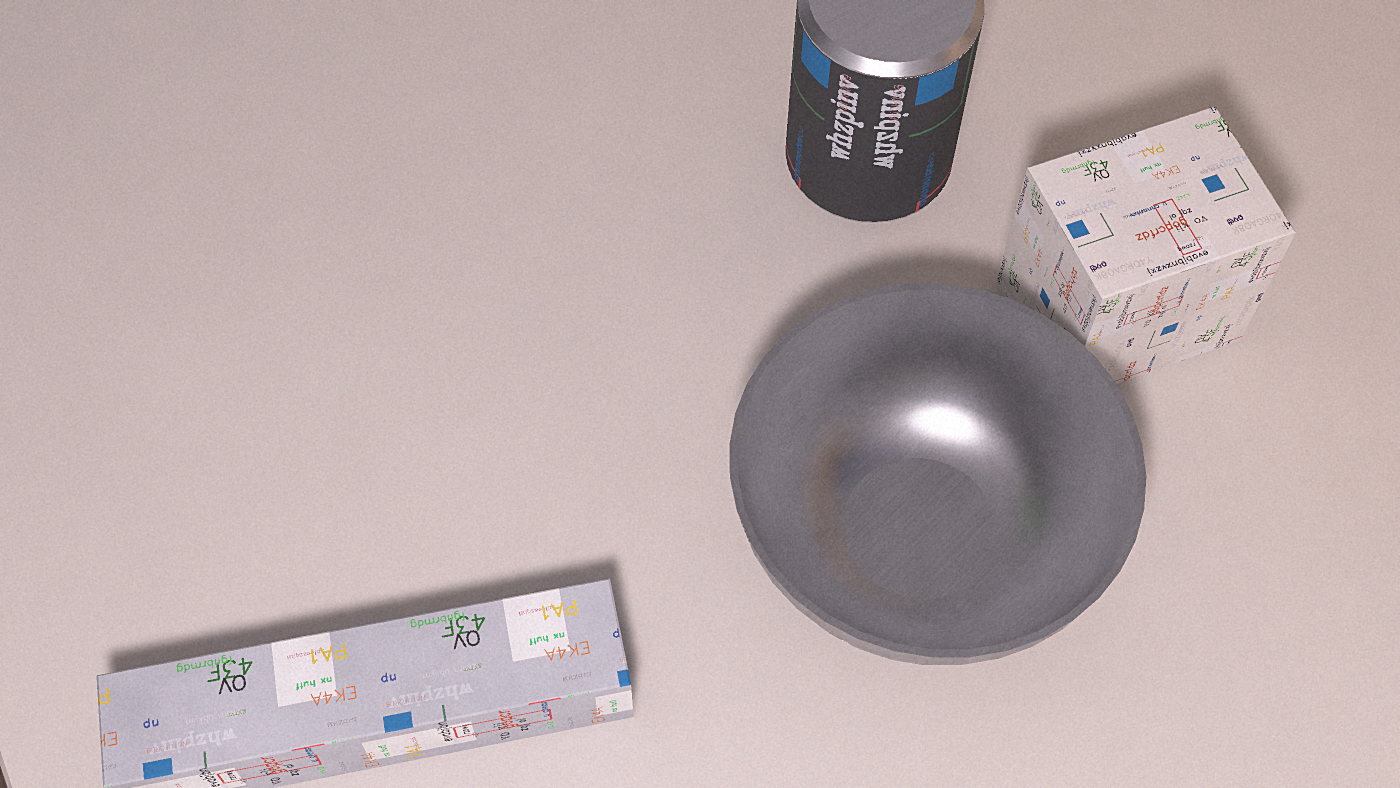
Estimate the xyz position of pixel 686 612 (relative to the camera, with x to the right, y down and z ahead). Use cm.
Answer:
(-0.5, 8.5, 74.0)

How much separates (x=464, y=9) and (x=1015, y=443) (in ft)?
1.086

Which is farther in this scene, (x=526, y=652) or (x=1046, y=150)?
(x=1046, y=150)

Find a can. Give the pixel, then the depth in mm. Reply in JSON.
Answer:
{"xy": [878, 102], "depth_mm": 746}

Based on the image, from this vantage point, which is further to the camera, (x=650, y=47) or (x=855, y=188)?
(x=650, y=47)

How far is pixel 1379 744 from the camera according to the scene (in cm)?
71.6

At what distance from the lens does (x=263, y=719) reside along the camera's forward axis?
0.679m

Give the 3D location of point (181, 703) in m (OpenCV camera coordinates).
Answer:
(-0.187, 0.111, 0.682)

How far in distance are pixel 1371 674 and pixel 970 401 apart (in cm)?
18.6

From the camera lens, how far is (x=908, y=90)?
739 millimetres

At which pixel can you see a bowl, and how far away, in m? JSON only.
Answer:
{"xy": [936, 473], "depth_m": 0.764}

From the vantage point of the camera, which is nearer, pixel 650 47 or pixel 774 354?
pixel 774 354

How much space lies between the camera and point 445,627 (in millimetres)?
696

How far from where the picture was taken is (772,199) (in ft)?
2.727

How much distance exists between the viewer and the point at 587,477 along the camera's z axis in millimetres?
767

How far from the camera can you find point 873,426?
0.768 m

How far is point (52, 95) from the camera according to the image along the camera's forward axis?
85.6cm

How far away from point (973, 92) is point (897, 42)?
13.4 centimetres

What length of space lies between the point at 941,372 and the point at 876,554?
79 mm
